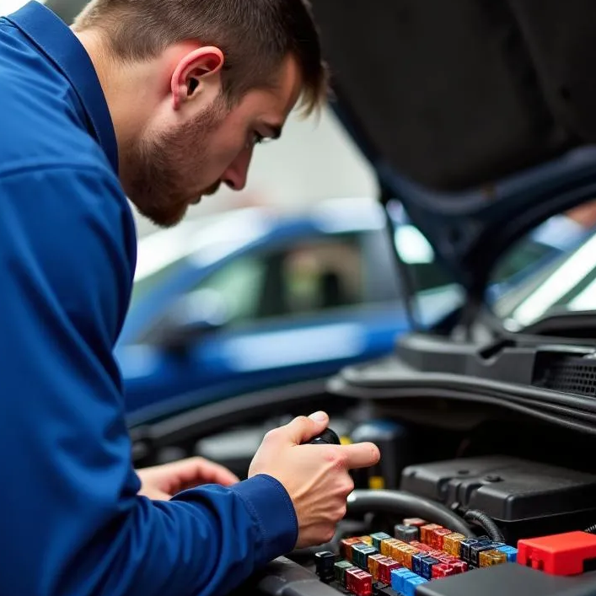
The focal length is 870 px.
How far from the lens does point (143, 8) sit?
1349mm

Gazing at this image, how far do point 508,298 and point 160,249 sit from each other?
2369mm

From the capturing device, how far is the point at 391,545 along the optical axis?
1376mm

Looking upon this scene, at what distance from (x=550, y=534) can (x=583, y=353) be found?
1.14ft

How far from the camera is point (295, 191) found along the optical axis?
11.9 m

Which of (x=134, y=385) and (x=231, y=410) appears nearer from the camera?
(x=231, y=410)

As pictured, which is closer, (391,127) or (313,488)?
(313,488)

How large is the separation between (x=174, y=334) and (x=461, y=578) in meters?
2.63

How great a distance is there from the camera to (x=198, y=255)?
4.04 meters

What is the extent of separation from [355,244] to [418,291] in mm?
1738

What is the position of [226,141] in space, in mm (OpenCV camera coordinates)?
(-117, -257, 1422)

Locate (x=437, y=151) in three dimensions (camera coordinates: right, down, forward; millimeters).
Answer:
(358, -378, 2254)

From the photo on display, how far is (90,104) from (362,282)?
308cm

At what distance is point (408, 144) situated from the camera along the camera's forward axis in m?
2.30

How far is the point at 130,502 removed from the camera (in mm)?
1011

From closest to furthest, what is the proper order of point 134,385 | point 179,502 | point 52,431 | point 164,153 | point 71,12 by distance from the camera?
point 52,431, point 179,502, point 164,153, point 134,385, point 71,12

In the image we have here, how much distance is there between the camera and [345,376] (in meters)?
2.11

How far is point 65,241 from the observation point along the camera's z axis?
0.98 m

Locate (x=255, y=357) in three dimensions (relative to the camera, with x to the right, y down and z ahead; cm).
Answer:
(-18, 26, 377)

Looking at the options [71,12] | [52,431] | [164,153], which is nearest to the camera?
[52,431]

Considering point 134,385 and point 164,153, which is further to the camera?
point 134,385

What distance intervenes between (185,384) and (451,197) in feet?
5.45

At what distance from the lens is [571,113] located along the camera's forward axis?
194 cm
